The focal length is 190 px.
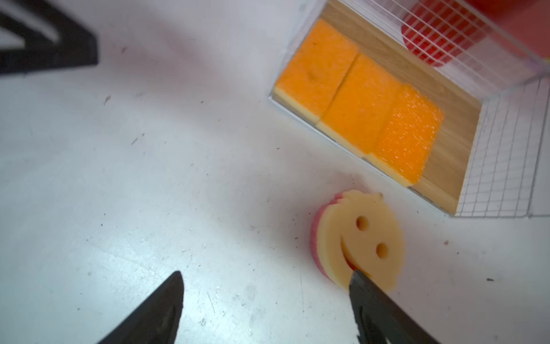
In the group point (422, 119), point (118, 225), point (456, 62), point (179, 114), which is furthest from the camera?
point (456, 62)

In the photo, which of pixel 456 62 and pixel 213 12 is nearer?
pixel 213 12

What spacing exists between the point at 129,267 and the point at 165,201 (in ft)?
0.226

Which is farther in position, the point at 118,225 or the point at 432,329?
the point at 432,329

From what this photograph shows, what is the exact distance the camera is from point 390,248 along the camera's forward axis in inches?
8.29

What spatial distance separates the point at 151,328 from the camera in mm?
68

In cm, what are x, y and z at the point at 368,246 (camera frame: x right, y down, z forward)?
(11.2, 7.6, 20.7)

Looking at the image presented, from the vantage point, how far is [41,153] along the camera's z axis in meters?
0.203

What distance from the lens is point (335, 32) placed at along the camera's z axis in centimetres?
25.3

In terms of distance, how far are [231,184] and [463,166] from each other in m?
0.330

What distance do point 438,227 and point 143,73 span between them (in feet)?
1.428

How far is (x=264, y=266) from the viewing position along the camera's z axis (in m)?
0.221

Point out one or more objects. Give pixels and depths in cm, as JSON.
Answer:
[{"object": "yellow-faced round sponge", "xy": [360, 241], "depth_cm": 20.6}]

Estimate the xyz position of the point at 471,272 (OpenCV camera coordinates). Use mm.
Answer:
(287, 131, 265)

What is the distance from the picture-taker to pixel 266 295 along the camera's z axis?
0.216 m

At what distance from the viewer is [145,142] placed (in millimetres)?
222

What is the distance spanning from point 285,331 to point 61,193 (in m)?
0.276

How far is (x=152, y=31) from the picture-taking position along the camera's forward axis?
247 mm
